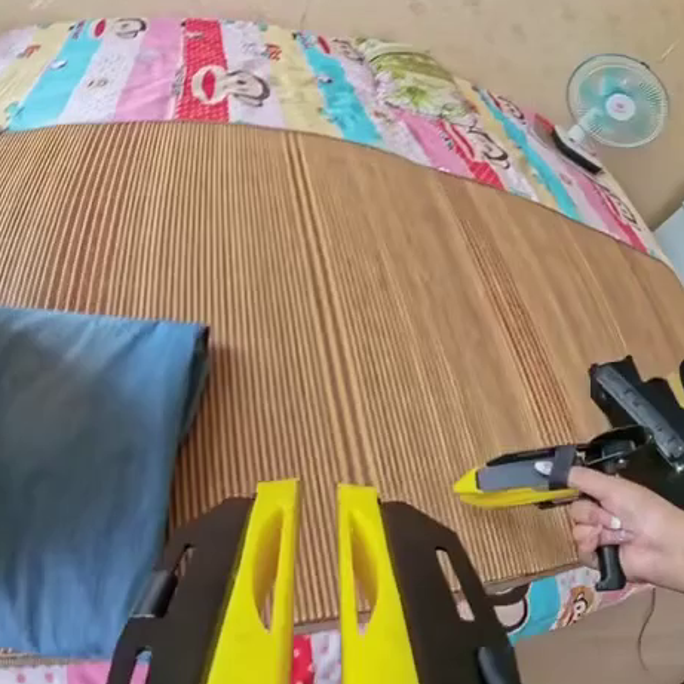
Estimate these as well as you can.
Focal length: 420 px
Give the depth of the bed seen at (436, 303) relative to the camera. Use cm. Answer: 57 cm
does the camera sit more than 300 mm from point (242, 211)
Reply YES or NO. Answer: YES
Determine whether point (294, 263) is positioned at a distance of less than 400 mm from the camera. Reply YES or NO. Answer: NO
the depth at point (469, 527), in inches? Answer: 16 in
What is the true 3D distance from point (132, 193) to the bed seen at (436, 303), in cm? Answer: 42 cm
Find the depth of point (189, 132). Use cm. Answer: 63 cm
